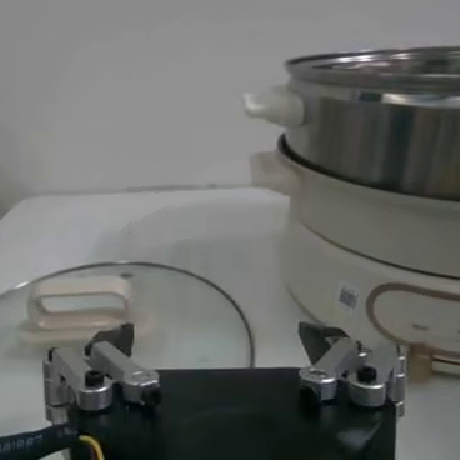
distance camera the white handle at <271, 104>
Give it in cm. 32.9 centimetres
